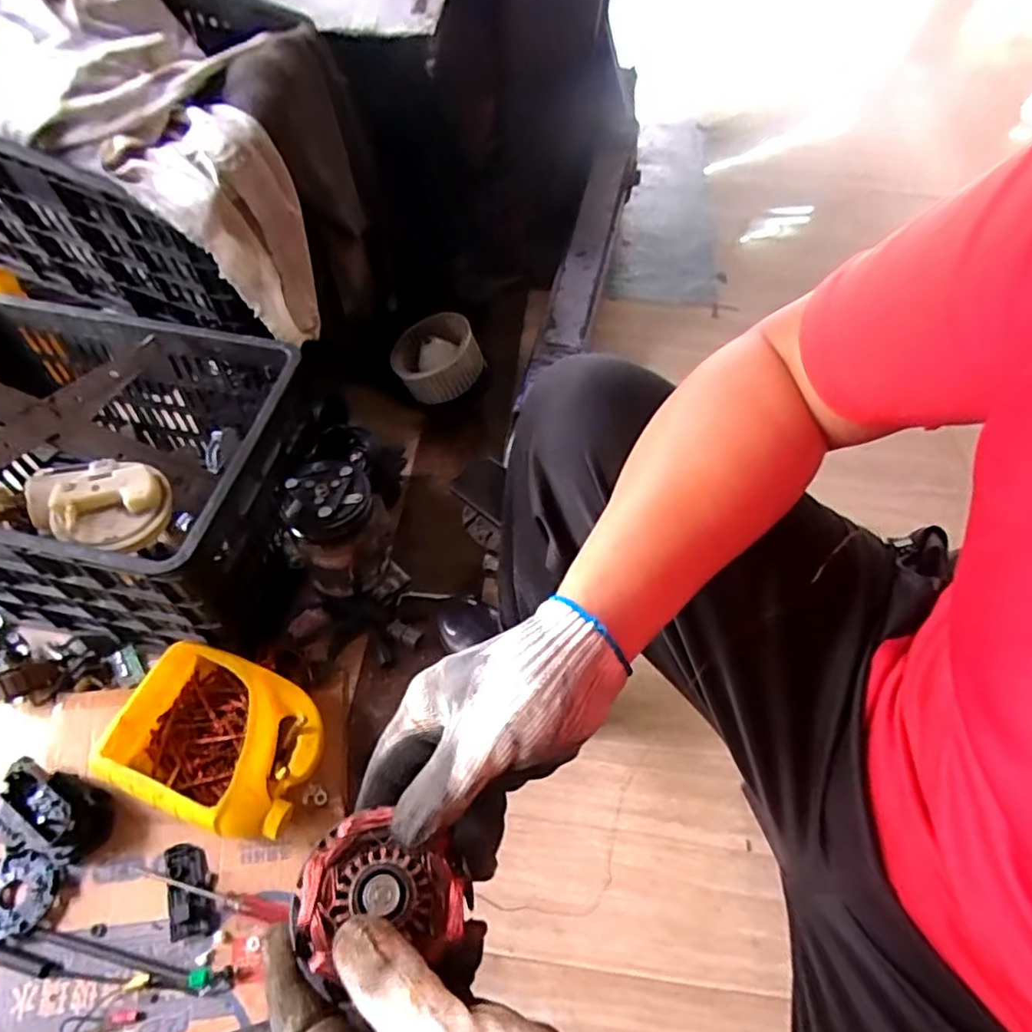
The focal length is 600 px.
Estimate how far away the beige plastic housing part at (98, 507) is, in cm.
66.6
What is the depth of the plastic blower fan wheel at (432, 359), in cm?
101.6
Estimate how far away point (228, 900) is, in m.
0.657
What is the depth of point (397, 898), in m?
0.244
